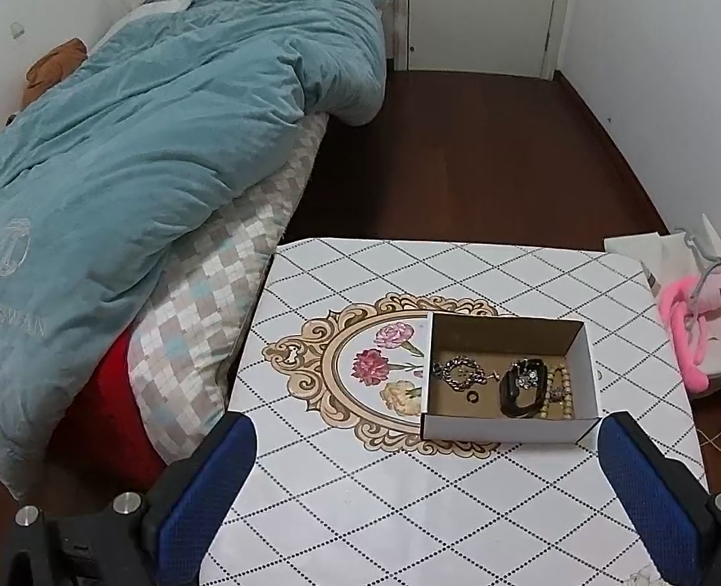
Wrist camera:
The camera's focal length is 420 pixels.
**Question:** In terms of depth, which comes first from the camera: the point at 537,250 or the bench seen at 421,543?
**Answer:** the bench seen at 421,543

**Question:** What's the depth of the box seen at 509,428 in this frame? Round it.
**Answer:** 37 centimeters

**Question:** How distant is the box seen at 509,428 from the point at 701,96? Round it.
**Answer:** 116 centimeters

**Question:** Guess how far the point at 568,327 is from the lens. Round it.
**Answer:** 42 centimeters

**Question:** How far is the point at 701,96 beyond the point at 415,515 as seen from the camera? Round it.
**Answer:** 42 centimeters

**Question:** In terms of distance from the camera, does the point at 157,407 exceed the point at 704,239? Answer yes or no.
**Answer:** no

